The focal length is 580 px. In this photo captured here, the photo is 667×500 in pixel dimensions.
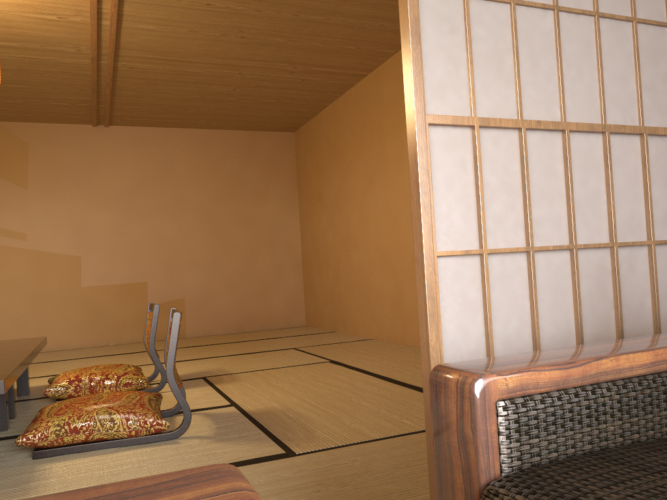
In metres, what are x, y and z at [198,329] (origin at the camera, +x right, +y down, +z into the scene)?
(-1.60, 0.81, 6.88)

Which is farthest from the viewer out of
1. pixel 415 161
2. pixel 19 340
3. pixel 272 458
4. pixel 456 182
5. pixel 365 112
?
pixel 365 112

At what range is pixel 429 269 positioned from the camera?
124 cm

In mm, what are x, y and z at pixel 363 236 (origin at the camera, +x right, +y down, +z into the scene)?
(298, -251, 5678)

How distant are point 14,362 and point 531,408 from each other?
2.49 m

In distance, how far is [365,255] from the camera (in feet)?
18.6

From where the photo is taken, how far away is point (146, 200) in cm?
671

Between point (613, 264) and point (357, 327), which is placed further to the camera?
point (357, 327)

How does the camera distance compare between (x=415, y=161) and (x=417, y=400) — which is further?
(x=417, y=400)

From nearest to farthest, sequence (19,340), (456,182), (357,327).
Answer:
(456,182)
(19,340)
(357,327)

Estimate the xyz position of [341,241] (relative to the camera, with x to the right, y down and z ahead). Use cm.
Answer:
(9, -21, 619)

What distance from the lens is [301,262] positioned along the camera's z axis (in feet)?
24.3

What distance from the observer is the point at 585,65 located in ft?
10.6

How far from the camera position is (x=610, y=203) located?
1455 millimetres

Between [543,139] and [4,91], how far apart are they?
4744mm

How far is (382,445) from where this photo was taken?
7.29ft

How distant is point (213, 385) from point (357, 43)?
289 cm

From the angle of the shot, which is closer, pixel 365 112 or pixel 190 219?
pixel 365 112

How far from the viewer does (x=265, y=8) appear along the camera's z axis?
395 cm

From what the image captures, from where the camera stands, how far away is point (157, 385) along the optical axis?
3.82 m

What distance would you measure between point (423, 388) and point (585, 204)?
7.81 ft

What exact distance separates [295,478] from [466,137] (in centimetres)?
181

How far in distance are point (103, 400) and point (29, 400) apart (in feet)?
4.27
